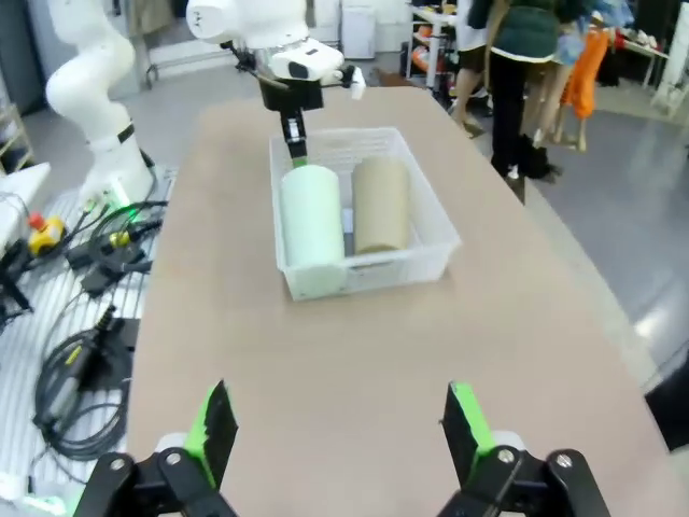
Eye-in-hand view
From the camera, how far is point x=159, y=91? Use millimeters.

3153 mm

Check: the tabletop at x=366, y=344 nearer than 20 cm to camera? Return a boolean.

false

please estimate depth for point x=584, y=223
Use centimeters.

194 cm

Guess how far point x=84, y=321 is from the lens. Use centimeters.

62 cm

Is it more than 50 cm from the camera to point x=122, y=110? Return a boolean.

true

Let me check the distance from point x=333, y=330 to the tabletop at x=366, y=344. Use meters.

0.04 m

